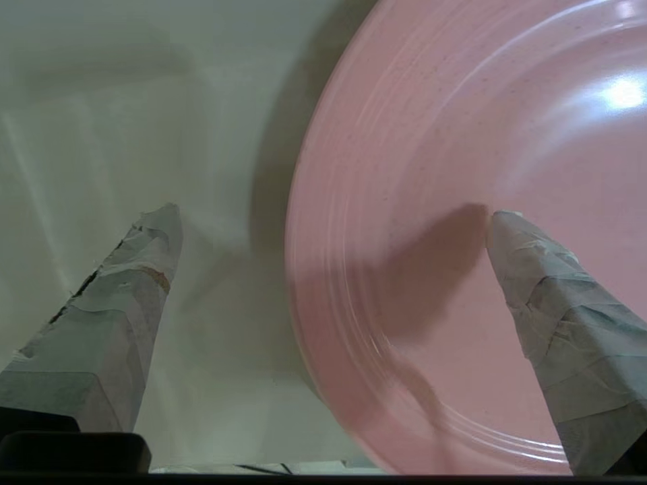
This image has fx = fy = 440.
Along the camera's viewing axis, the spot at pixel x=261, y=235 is 15 centimeters out.
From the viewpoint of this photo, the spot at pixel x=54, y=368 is 7 centimeters away.
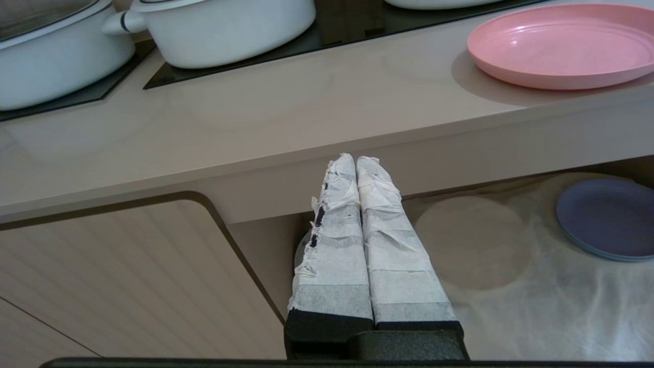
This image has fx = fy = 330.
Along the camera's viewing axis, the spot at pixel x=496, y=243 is 70 centimeters out.
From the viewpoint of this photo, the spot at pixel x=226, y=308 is 56 centimeters away.
